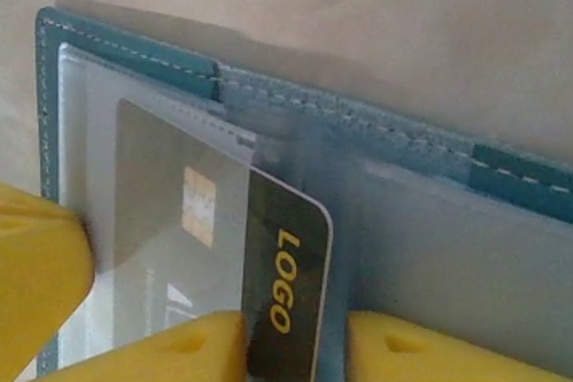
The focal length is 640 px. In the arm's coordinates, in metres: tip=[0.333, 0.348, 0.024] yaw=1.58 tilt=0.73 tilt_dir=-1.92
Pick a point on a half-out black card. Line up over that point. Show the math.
Half-out black card: pixel (282, 298)
Going straight down, the gripper lands at: (308, 336)
Error right in the image ≈ -0.006 m
Error up in the image ≈ 0.004 m
Image right, in the arm's axes = (cos(yaw), sin(yaw)) = (cos(1.58), sin(1.58)) = (-0.009, 1.000)
Image up, in the arm's axes = (-sin(yaw), cos(yaw)) = (-1.000, -0.009)
Move = error right · image right + error up · image up = -0.006 · (-0.009, 1.000) + 0.004 · (-1.000, -0.009) = (-0.004, -0.006) m
New position = tip + move = (0.333, 0.348) + (-0.004, -0.006) = (0.329, 0.342) m
Distance to move = √((-0.004)² + (-0.006)²) = 0.007 m
Already lined up (within 0.02 m)? 0.007 < 0.02, so yes
